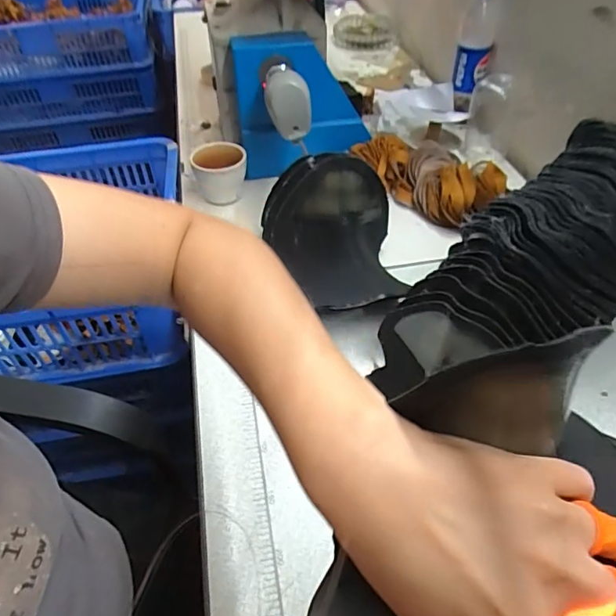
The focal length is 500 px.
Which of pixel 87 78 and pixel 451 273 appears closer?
pixel 451 273

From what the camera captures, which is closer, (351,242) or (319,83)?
(351,242)

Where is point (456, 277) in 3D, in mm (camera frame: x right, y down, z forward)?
(125, -26, 422)

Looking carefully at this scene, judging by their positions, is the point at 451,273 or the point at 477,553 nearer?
the point at 477,553

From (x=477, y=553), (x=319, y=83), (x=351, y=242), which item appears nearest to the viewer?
(x=477, y=553)

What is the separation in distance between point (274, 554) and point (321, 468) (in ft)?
0.789

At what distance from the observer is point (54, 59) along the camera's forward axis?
1.380 meters

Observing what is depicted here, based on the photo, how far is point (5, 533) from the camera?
0.260 m

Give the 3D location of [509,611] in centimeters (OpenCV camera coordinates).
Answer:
(6.8, 10.3, 17.0)

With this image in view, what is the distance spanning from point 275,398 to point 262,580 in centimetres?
23.1

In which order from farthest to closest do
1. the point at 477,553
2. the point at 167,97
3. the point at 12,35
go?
the point at 167,97 > the point at 12,35 > the point at 477,553

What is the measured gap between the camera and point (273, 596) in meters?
0.389

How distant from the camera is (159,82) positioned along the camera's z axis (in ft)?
4.875

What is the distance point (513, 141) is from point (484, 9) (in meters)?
0.207

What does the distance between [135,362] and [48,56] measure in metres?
1.122

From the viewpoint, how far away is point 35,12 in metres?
1.450

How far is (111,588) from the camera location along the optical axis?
1.340 feet

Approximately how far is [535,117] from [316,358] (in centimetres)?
70.6

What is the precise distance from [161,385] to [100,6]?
4.494ft

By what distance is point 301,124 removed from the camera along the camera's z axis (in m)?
0.679

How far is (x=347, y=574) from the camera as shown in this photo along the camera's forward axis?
0.763ft

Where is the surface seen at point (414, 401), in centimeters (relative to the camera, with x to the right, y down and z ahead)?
(4.5, 4.0, 21.4)

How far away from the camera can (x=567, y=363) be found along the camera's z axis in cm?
18.0
